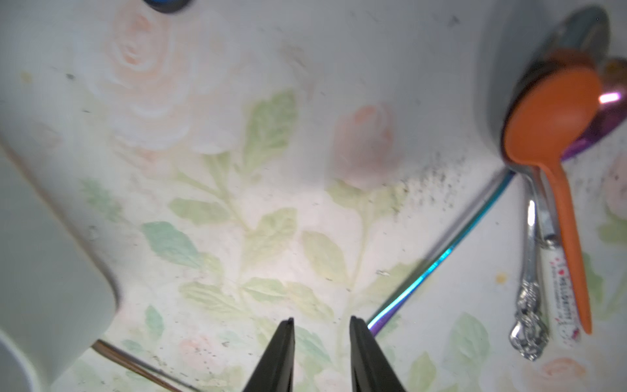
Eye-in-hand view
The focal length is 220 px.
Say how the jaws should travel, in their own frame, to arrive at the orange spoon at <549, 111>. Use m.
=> It needs 0.108 m to the right, 0.077 m up and 0.046 m forward.
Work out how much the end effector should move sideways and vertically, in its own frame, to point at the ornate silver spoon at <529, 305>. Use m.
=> The alignment correction needed for the ornate silver spoon at <529, 305> in the gripper's own frame is 0.153 m to the right and 0.045 m down.
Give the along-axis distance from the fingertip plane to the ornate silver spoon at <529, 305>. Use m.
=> 0.047 m more.
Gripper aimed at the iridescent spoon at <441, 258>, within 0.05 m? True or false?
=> False
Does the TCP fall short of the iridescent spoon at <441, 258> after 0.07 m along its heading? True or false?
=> False
